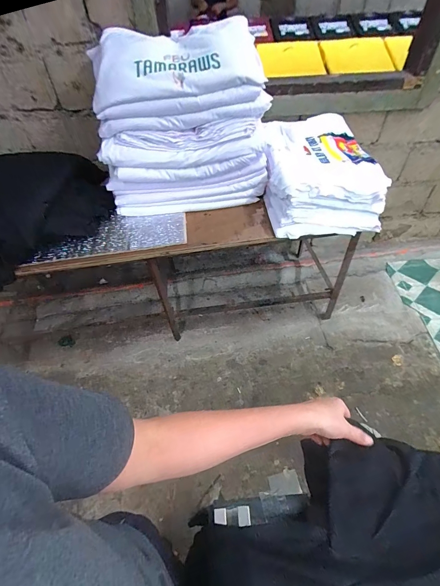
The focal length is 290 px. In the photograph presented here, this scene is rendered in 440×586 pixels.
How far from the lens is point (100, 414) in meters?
0.254

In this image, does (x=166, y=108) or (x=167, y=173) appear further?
(x=167, y=173)

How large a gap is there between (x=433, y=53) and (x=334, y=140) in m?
0.558

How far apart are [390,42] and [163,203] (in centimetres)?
211.6

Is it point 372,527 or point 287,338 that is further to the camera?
point 287,338

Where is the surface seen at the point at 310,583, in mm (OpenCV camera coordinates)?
(102, 330, 332)

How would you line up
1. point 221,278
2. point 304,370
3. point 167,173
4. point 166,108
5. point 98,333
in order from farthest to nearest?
point 221,278, point 98,333, point 304,370, point 167,173, point 166,108

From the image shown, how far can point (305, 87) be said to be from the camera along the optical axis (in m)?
1.191

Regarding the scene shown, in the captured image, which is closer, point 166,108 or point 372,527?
point 372,527

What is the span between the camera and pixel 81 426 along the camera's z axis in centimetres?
22.6

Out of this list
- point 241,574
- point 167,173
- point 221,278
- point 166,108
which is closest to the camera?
point 241,574

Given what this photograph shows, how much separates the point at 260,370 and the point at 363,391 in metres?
0.464

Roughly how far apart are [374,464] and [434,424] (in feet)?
3.489

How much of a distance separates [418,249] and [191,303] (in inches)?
55.05

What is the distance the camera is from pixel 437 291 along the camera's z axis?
158.9 cm

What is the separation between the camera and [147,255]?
40.96 inches

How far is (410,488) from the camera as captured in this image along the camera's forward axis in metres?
0.396

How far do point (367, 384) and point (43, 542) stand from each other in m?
1.426

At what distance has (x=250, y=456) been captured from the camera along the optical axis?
116.6cm

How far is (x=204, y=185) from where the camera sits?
1.116 meters

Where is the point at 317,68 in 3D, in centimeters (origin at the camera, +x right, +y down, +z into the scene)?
(67.6, -155.9, 202.6)

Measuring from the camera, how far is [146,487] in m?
1.106

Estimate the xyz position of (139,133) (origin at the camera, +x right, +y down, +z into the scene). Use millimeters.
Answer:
(-263, -523, 958)
